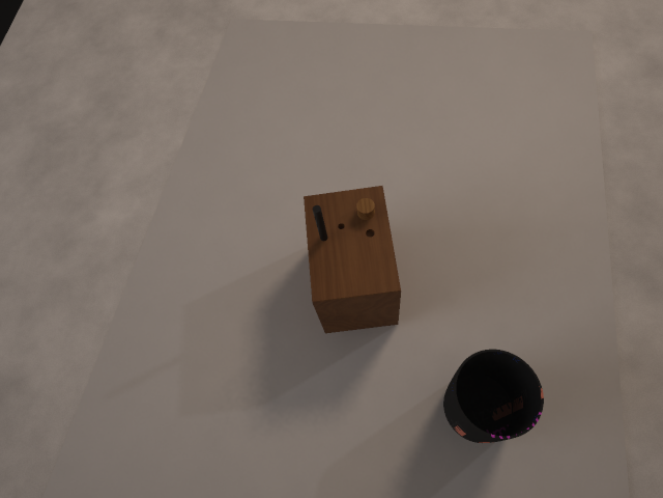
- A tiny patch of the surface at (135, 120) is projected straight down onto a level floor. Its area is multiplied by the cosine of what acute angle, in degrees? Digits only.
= 0
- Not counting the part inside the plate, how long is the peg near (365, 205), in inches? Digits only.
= 0.4
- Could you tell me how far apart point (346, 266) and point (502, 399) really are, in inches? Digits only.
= 6.2
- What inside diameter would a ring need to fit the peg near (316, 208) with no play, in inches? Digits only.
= 0.2
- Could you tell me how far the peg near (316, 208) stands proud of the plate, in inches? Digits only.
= 1.6
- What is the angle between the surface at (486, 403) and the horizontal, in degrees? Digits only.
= 0
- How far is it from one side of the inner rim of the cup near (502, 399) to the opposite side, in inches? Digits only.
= 2.0
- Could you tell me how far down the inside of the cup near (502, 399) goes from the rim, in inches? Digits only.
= 2.6
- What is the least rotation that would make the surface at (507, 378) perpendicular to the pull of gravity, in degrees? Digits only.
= 88
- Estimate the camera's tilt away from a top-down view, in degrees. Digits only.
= 27
